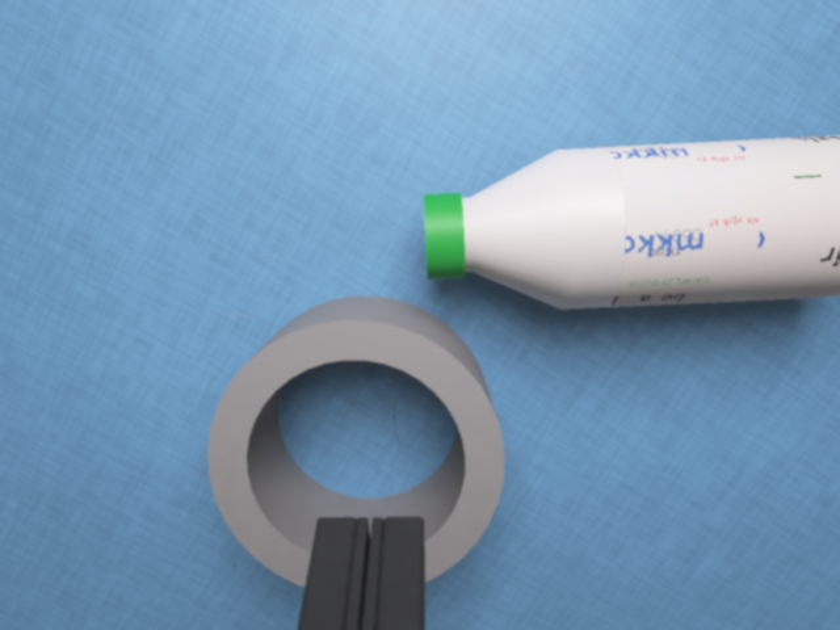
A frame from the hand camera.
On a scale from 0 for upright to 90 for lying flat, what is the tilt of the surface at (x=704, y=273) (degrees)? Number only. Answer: 60
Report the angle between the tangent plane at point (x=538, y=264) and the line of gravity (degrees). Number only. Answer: 56
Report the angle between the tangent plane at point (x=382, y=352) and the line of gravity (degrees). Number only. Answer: 90
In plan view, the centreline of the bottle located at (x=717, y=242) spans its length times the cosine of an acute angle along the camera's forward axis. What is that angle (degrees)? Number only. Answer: 86
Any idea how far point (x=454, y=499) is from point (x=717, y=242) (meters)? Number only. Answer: 0.123
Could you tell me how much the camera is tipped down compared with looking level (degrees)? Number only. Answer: 78
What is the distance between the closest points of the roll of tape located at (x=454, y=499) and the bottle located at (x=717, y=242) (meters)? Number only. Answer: 0.016
